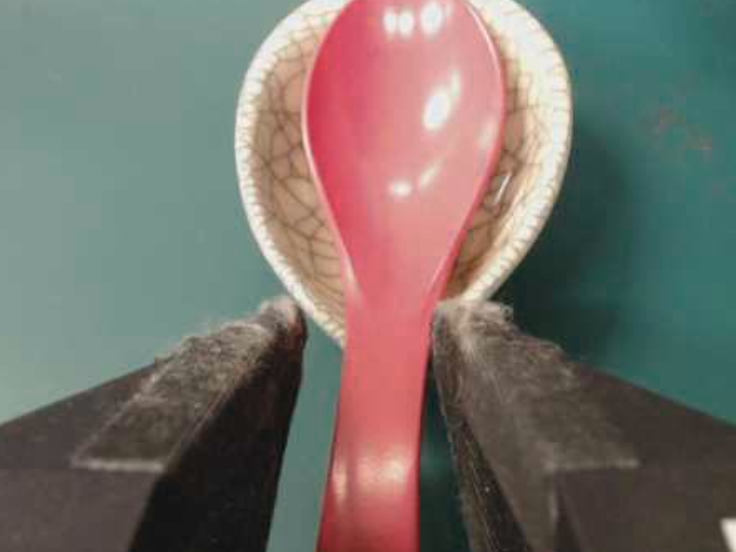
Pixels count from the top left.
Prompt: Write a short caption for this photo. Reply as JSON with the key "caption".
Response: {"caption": "A glossy pinkish-red spoon over a cream crackle-patterned dish, with dark gripper jaws on either side"}

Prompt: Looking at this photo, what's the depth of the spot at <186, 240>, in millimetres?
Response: 234 mm

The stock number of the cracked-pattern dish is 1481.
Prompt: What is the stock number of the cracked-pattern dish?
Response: The dish's stock number is 1481.

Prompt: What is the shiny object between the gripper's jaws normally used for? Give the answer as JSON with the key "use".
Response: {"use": "scooping up, eating or serving food"}

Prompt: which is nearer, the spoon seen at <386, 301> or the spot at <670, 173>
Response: the spoon seen at <386, 301>

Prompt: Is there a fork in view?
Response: No, there's no fork.

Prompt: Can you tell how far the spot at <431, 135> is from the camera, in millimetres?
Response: 208 mm

